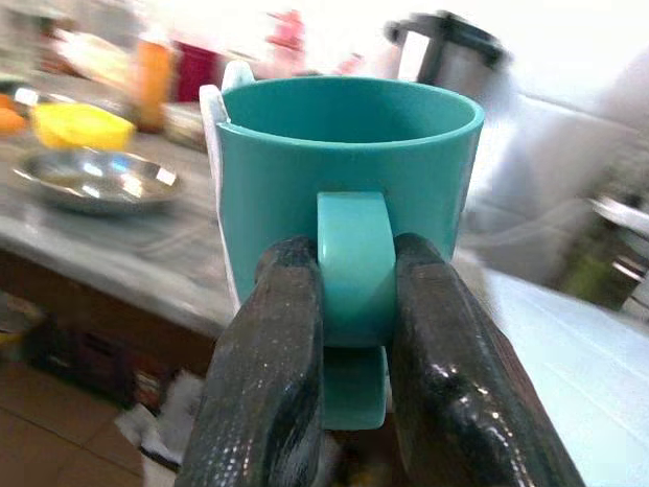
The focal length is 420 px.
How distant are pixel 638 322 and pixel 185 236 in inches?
22.74

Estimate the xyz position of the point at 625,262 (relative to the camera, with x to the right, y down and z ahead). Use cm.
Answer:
(42.9, 2.7, 60.1)

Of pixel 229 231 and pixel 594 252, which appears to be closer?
pixel 229 231

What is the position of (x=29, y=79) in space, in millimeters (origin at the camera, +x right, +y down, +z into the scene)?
(-460, -256, 661)

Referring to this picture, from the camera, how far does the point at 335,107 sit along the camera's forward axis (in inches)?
6.13

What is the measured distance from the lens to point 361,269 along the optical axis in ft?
0.249

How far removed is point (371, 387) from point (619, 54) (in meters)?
0.974

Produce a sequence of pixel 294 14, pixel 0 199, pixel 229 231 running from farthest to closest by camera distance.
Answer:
pixel 294 14, pixel 0 199, pixel 229 231

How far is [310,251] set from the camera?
0.083 metres

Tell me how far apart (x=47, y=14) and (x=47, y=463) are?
0.952 m

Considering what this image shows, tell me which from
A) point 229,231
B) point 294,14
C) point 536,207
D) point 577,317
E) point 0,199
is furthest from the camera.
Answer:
point 536,207

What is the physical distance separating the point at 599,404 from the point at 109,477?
0.941 meters

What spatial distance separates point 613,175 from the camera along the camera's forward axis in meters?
0.715

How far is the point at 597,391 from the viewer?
37.0cm

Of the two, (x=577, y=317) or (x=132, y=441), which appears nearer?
(x=577, y=317)

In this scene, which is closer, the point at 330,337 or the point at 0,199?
the point at 330,337

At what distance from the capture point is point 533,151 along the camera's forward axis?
0.877 m

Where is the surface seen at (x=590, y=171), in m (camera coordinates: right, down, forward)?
(0.547, -0.147, 0.864)

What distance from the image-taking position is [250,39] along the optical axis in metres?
0.940

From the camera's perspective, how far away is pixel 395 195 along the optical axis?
0.095 metres

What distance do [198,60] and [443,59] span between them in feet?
1.760

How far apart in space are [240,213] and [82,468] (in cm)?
104.3

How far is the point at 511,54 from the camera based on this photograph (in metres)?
0.832
